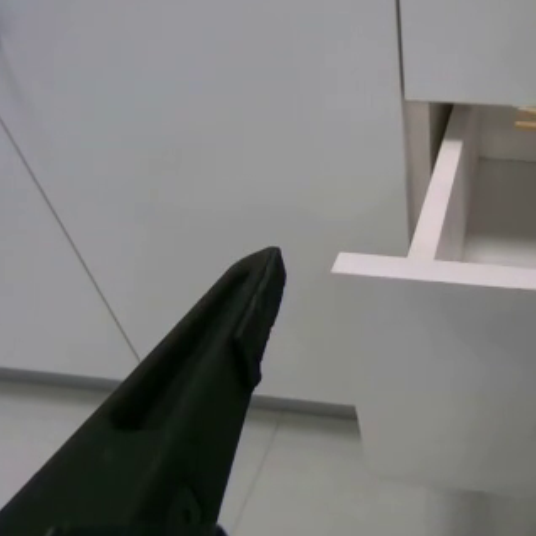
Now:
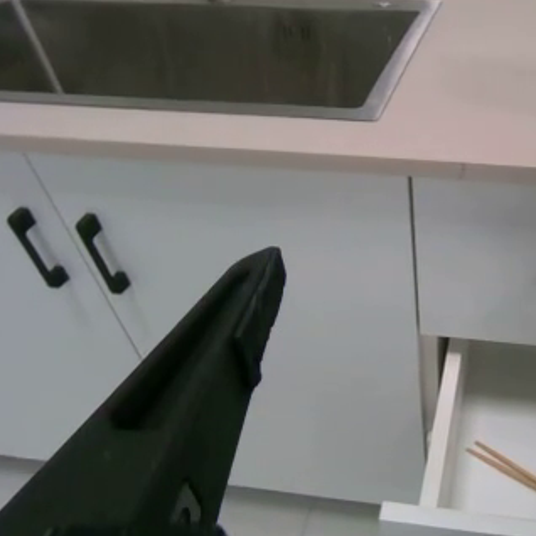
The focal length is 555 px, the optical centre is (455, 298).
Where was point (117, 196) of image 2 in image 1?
out of view
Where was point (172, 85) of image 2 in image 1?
out of view
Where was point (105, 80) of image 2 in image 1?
out of view
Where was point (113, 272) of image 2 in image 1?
out of view
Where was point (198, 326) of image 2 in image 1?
on the gripper
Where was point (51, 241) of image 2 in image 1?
out of view
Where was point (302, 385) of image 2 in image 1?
[249, 205]
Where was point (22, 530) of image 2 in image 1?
on the gripper
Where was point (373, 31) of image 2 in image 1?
out of view
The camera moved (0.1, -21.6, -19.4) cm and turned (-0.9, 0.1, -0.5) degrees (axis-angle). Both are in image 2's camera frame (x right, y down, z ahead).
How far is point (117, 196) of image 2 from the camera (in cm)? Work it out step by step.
In image 1: out of view, so can't triangulate
Depth by eye ≈ 56.3 cm
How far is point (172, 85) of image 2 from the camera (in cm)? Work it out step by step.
In image 1: out of view, so can't triangulate
Depth by eye ≈ 94.9 cm
